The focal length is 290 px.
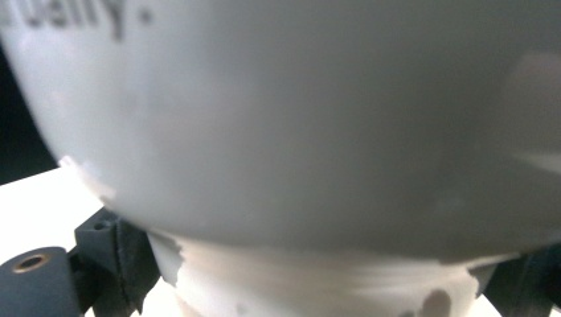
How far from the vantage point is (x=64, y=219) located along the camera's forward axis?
0.24m

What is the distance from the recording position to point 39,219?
0.772 ft

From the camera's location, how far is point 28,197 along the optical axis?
26.1 centimetres

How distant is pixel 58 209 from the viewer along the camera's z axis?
0.25 meters

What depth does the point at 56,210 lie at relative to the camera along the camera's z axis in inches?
9.67
